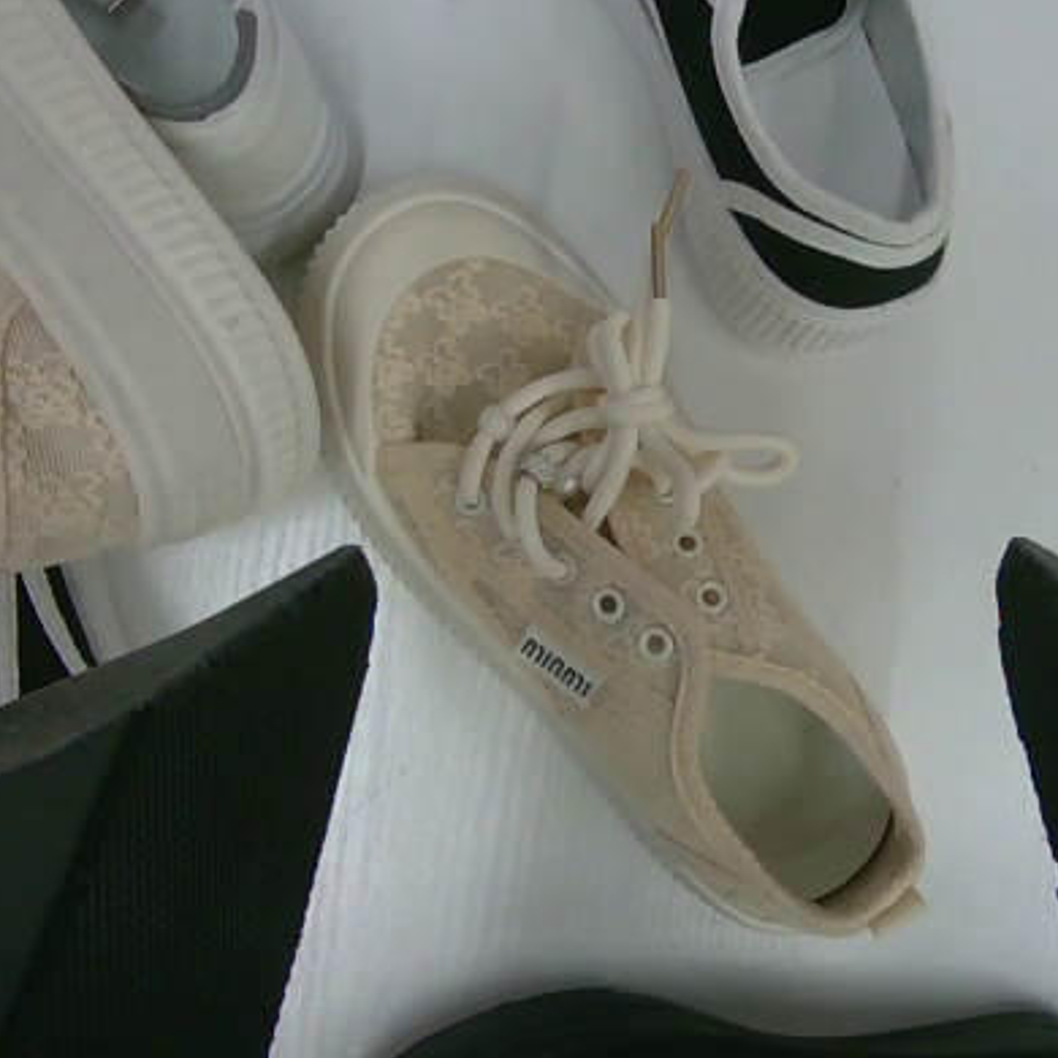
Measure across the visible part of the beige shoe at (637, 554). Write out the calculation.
Physical size ≈ 22.8 cm
Edges: (343, 223), (918, 870)
Size in the image = √((918 - 343)² + (870 - 223)²) = 866 px
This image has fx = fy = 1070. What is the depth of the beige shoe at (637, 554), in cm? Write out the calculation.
Distance = focal length · physical size / size in the image = 1070 · 22.8 / 866 = 28.2 cm
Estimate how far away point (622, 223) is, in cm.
35.1
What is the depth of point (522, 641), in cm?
28.1
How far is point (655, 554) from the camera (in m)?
0.278
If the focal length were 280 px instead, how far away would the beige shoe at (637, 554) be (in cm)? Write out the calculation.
Distance = focal length · physical size / size in the image = 280 · 22.8 / 866 = 7.4 cm
